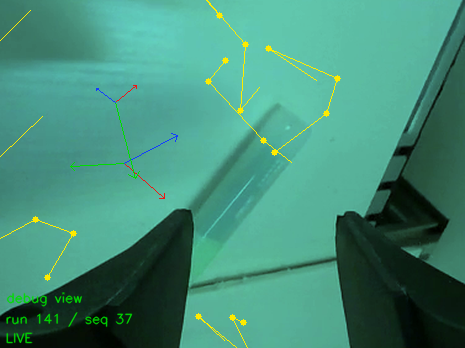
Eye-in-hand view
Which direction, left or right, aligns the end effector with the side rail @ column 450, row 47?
It's right for the side rail @ column 450, row 47.
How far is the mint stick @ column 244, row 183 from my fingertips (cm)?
Around 10.0 centimeters, I'd say.
